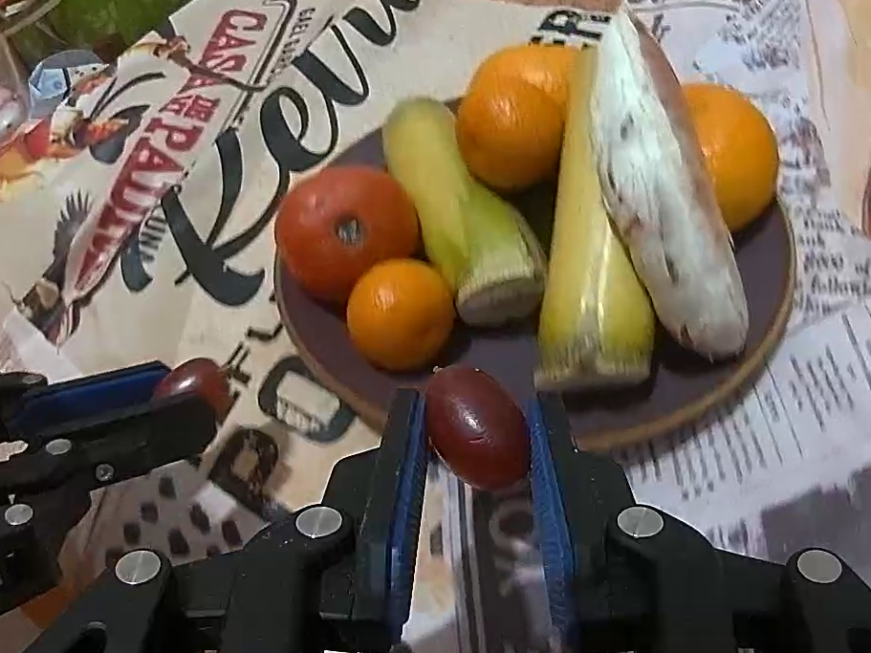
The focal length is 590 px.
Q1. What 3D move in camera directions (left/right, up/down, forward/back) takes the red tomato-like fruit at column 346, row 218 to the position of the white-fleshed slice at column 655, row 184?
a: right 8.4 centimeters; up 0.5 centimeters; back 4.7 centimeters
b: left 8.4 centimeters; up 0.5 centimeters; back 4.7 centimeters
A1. a

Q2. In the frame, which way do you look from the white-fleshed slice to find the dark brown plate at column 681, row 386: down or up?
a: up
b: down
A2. b

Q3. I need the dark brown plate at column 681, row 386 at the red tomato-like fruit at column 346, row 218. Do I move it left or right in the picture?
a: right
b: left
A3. b

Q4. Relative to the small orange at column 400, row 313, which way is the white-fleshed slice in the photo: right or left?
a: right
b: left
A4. a

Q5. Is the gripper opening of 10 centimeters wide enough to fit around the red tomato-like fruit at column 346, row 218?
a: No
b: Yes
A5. b

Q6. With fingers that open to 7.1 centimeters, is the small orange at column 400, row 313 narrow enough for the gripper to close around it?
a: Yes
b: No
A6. a

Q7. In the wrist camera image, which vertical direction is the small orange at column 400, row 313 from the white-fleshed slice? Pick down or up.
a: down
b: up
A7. a

